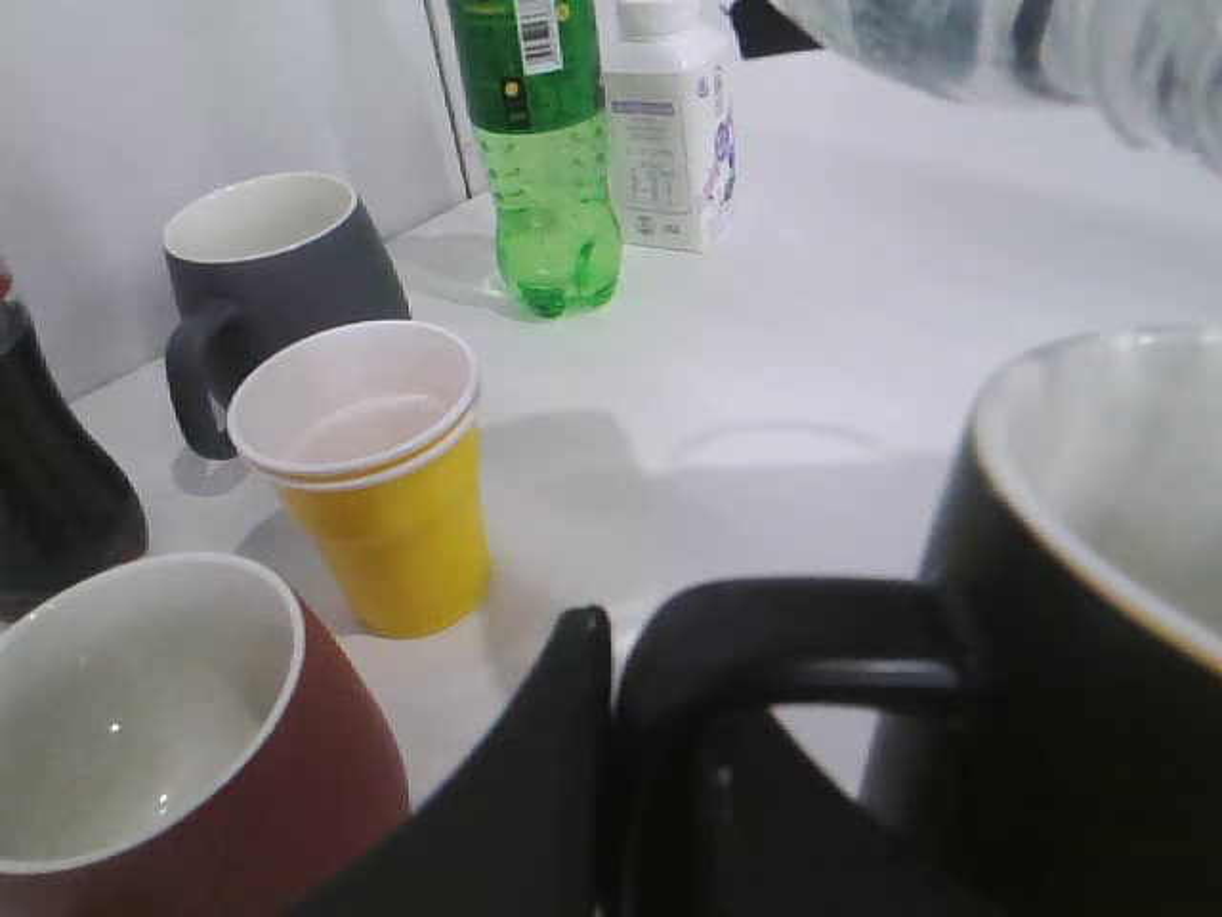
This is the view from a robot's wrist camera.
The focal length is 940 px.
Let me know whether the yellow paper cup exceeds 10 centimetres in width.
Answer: No
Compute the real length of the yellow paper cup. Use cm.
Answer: It comes to about 10.1 centimetres.
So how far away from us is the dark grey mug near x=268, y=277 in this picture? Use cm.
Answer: It's roughly 36.1 centimetres from the lens.
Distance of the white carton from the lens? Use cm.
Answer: Maybe 49.3 centimetres.
